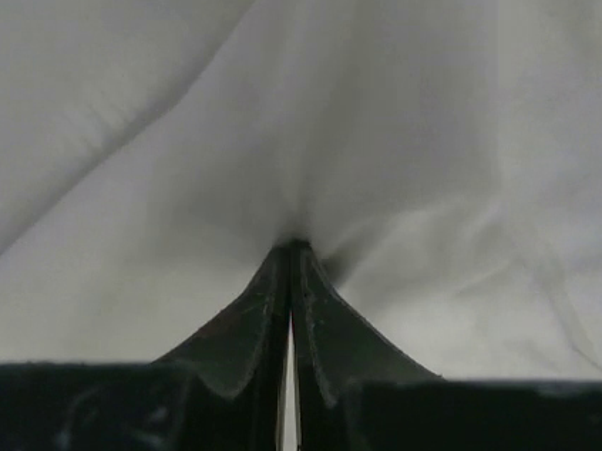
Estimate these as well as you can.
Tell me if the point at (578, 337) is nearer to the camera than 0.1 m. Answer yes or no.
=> No
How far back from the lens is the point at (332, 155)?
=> 0.133 m
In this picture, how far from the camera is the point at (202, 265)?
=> 0.154 m
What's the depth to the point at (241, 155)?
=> 0.134 m
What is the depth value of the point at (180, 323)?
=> 0.163 m
